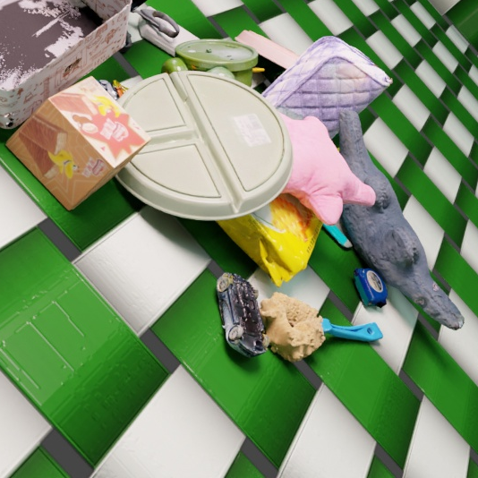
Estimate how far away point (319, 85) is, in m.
1.21
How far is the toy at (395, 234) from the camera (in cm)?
121.9
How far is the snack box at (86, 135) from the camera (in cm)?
84.8
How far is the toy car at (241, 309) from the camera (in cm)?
89.9
